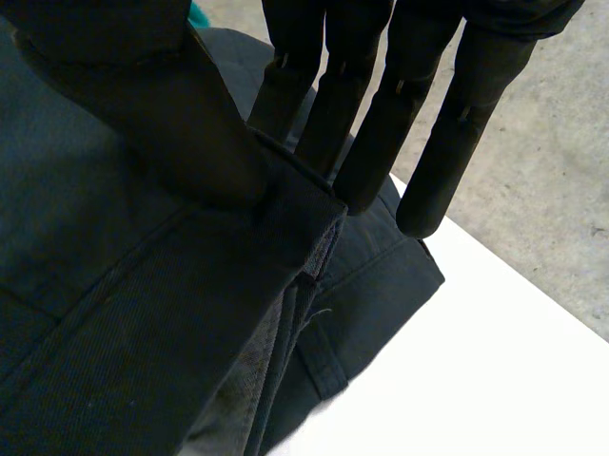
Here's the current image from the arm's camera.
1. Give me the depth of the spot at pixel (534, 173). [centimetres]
49.5
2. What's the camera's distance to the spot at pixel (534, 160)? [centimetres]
49.1
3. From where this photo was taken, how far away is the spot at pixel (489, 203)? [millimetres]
529
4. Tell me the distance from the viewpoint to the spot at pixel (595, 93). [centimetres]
44.7
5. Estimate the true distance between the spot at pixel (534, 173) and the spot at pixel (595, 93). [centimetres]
11.1
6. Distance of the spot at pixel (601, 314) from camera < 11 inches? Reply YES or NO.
NO.
